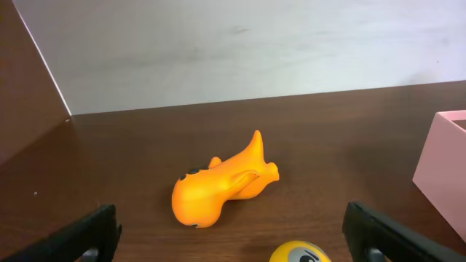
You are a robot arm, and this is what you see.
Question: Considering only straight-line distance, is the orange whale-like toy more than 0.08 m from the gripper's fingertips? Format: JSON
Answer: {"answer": true}

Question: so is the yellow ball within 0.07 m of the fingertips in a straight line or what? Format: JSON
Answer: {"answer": false}

